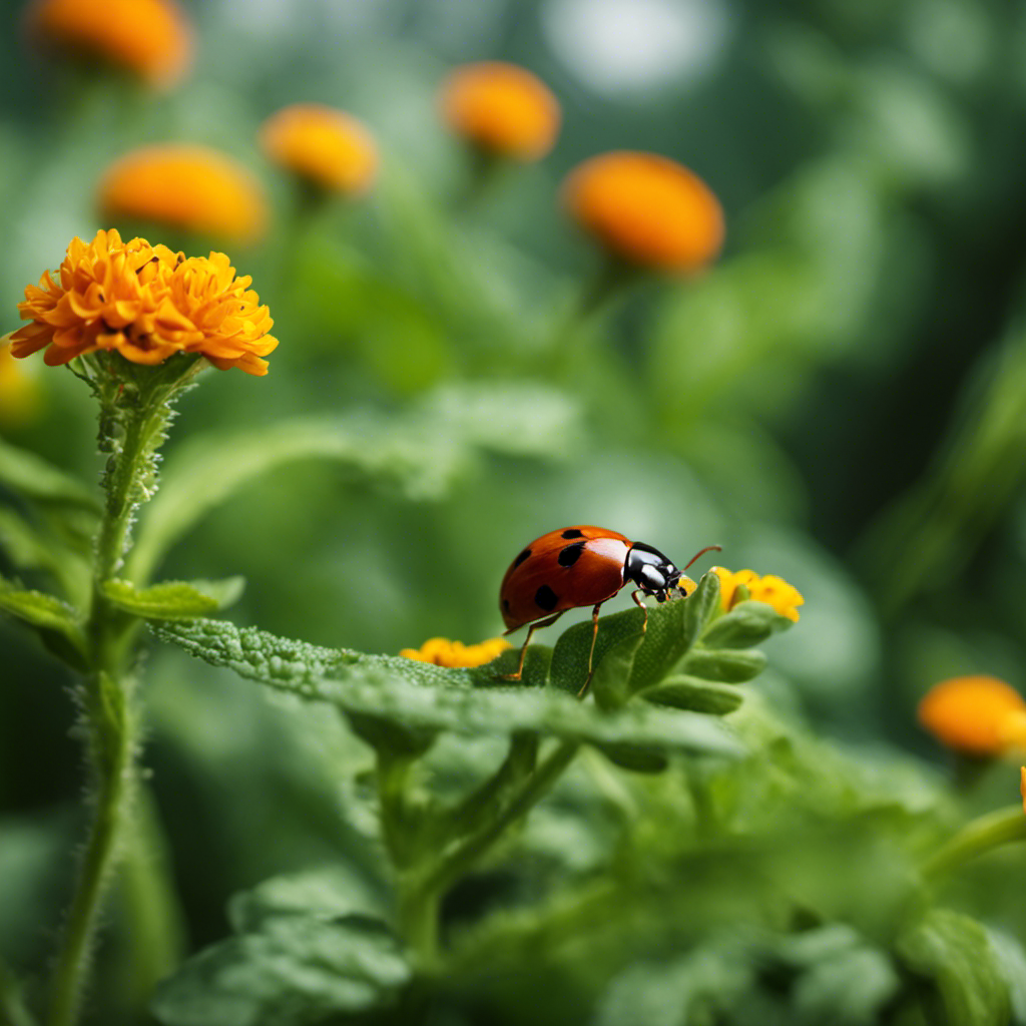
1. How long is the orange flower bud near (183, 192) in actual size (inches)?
~0.4 inches
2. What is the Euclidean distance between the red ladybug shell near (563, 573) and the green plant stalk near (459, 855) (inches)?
~0.5 inches
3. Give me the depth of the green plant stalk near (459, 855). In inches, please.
~2.6 inches
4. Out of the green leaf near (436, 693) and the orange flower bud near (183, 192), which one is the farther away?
the orange flower bud
